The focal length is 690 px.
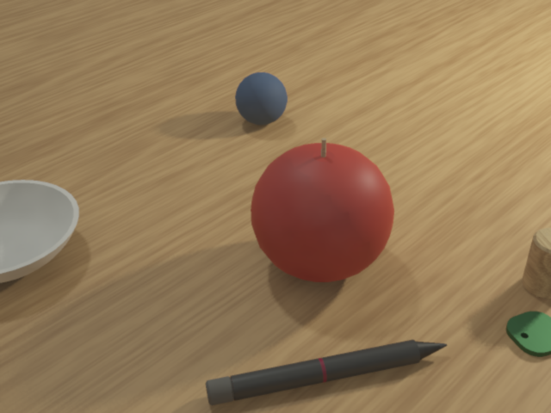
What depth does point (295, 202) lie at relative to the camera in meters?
0.345

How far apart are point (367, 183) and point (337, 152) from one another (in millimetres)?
25

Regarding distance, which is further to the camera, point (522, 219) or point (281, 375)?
point (522, 219)

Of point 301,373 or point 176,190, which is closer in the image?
point 301,373

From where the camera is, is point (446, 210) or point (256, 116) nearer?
point (446, 210)

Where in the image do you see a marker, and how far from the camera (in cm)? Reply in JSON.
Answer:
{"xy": [318, 371], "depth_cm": 32.3}

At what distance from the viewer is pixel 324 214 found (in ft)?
1.121

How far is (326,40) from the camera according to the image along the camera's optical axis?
0.667 m

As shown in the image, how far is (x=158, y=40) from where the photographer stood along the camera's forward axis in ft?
2.209

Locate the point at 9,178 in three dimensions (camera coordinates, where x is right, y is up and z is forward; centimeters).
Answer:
(-18.5, 1.9, 47.8)

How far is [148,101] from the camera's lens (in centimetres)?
56.9

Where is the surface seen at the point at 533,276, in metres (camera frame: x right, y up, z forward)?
(0.138, -0.038, 0.370)

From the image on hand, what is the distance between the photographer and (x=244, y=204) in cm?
44.9

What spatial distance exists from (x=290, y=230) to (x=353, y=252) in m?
0.034

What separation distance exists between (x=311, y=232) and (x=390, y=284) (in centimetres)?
6.9

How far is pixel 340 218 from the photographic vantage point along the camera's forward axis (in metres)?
0.342

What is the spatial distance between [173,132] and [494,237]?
249 mm

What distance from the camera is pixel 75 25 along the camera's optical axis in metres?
0.708
